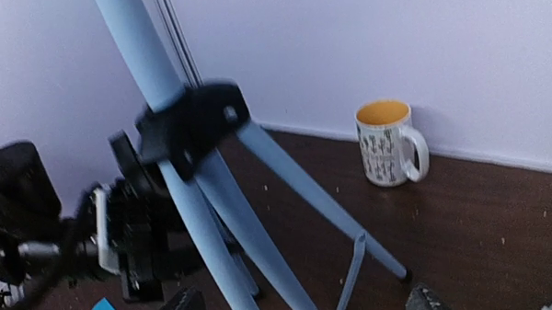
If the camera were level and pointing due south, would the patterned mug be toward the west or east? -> west
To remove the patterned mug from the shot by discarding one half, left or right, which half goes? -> right
